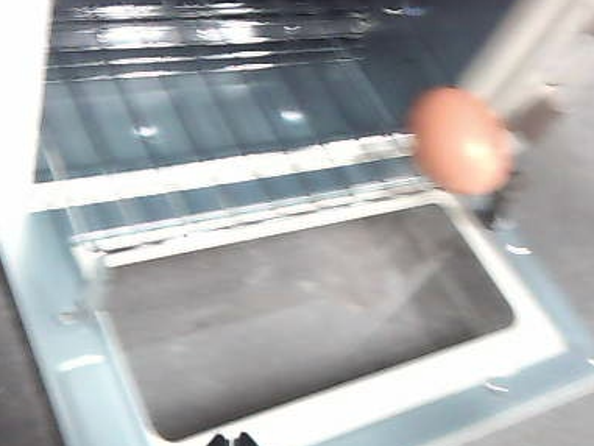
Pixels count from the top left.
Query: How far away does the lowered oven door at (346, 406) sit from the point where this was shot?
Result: 328 mm.
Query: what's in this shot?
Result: A blurry wrist-camera view of a pale blue and white appliance, apparently a toy oven, with its windowed door open and a brownish-orange egg-like object near its right side.
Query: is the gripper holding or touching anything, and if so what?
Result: It's not clear, as only small dark tips show at the bottom edge and nothing is visibly held between them.
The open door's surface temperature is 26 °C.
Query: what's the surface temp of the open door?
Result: 26 °C
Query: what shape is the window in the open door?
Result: Rectangular with rounded corners
